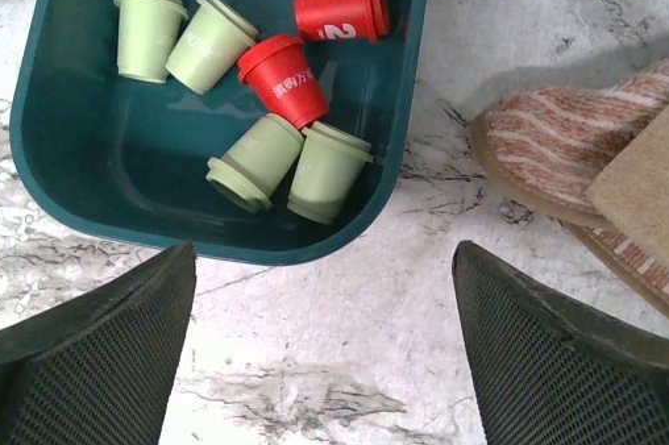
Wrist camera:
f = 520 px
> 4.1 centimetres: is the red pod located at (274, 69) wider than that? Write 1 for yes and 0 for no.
0
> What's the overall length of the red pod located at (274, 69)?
~4.4 centimetres.
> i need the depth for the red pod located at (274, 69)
~24.4 centimetres.
